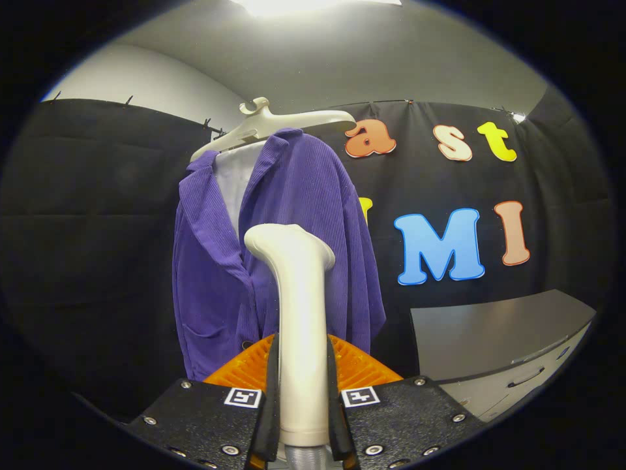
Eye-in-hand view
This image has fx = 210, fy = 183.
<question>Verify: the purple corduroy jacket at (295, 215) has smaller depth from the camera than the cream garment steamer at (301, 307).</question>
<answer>No.</answer>
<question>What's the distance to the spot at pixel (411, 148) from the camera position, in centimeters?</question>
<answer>That's 81.8 cm.</answer>
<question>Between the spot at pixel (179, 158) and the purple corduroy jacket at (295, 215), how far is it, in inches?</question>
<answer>roughly 41.0 in</answer>
